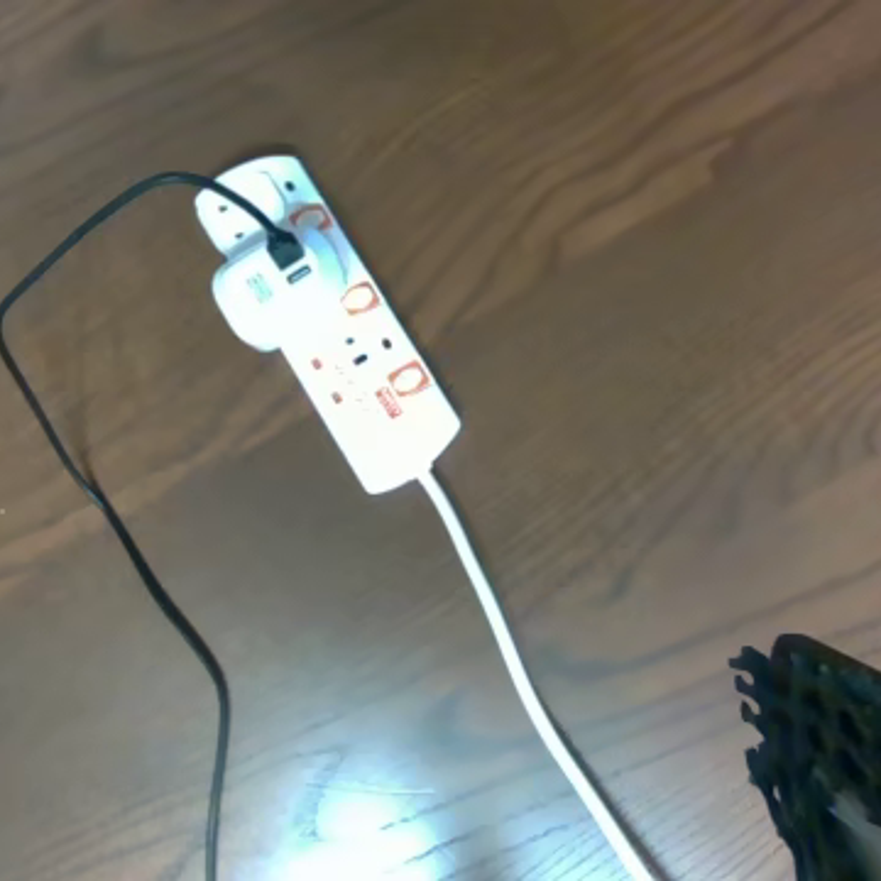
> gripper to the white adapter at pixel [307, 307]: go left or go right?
The answer is left.
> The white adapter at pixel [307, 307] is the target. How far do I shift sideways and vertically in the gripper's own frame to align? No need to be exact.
You'd move 1 cm to the left and 4 cm down.
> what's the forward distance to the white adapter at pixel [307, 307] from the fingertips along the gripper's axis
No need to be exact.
About 34 cm, forward only.
